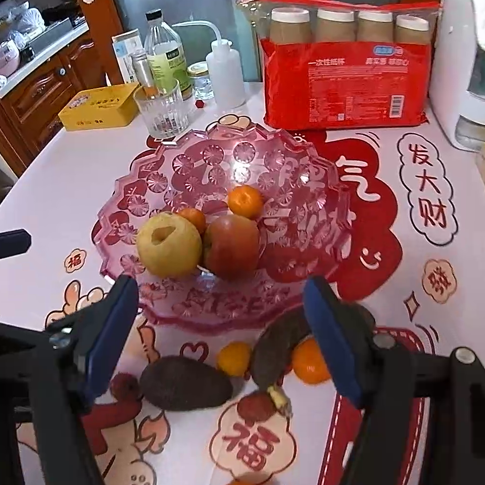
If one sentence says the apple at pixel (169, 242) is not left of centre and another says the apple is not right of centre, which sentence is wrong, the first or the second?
the first
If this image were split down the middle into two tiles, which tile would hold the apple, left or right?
left
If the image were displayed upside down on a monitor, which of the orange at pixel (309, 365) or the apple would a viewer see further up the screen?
the orange
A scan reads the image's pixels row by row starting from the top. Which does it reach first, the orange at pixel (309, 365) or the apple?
the apple
